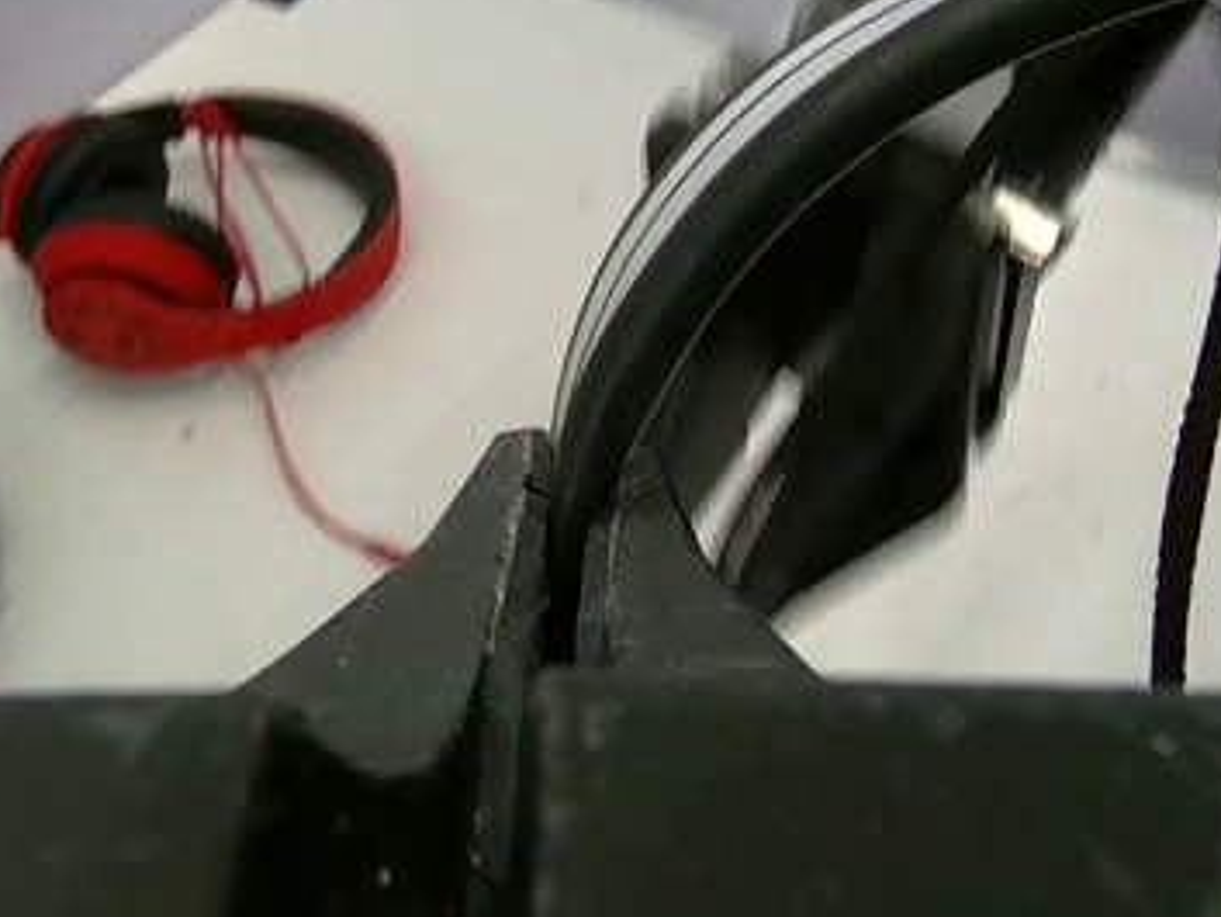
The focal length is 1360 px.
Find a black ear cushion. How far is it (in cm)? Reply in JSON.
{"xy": [102, 153], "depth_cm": 63.5}
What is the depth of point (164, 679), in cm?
54.0
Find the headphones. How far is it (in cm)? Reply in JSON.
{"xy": [133, 271], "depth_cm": 59.1}
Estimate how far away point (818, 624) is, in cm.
55.5
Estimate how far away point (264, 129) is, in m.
0.723
